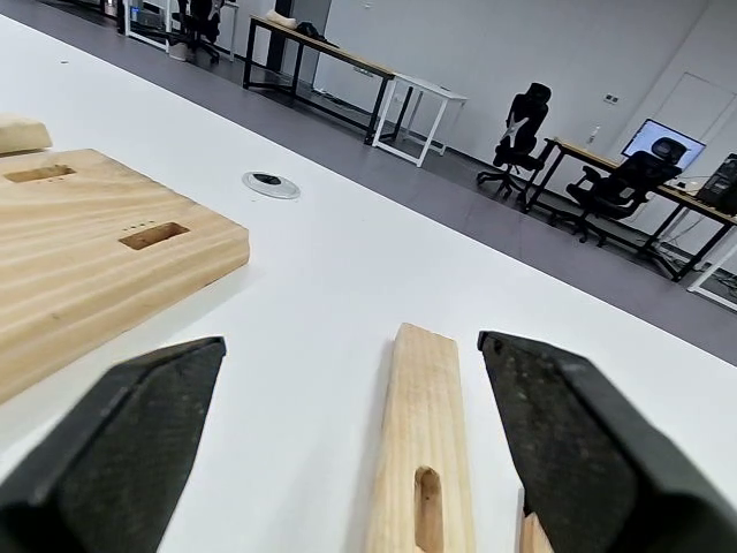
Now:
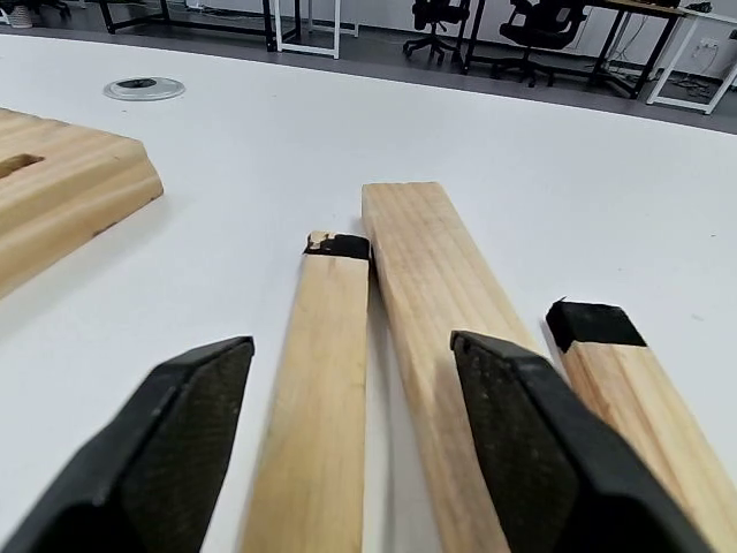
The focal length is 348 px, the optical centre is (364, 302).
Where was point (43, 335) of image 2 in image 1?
hidden
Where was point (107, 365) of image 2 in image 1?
hidden
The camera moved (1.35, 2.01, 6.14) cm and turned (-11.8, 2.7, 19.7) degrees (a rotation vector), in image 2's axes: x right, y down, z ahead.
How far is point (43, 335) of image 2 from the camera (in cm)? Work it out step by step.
Match in image 1: hidden, so can't triangulate
Depth ≈ 12.9 cm
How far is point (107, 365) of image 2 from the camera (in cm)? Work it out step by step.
Match in image 1: hidden, so can't triangulate
Depth ≈ 12.3 cm
